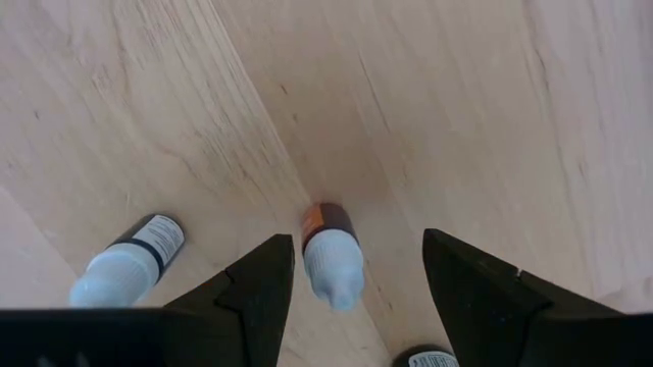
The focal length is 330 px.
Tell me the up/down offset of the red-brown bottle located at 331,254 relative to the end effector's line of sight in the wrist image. Down by 0.2 cm
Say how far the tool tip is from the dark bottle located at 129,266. 7.3 cm
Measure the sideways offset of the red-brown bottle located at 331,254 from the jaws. Left by 1.0 cm
